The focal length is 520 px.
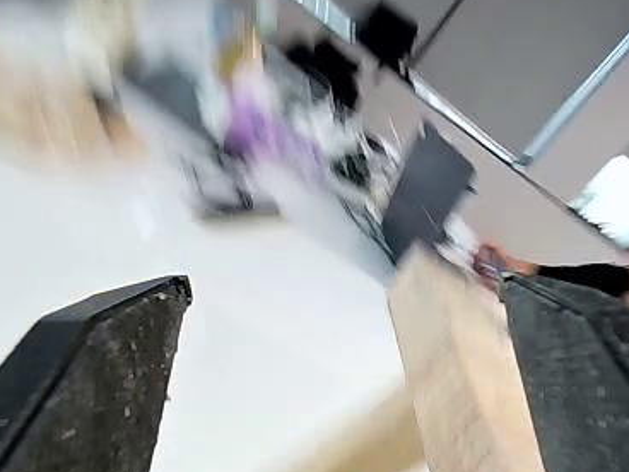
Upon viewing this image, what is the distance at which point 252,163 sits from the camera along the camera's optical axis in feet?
3.07

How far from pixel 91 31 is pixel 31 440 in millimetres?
839

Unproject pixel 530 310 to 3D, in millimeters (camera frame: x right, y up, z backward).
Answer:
(36, -13, -85)

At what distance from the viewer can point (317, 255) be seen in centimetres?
78.2

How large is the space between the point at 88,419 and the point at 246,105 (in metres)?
0.84

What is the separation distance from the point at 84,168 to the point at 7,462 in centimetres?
57.6

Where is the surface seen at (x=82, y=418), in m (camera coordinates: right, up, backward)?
(-0.029, -0.023, -0.065)

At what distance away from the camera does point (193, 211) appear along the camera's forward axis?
2.135 ft

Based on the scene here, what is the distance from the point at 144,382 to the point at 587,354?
0.218 ft

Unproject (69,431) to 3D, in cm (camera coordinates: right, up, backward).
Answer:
(-2.9, -2.3, -6.2)

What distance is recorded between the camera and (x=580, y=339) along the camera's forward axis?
0.07 metres

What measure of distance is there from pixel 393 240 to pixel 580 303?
0.92 m

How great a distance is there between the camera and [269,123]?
2.962 ft

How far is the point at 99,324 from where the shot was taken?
2.80 inches

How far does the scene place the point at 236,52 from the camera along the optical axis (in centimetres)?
95.8

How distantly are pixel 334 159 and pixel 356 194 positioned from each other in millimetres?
104

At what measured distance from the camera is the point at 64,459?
0.199 feet

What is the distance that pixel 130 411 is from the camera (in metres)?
0.08
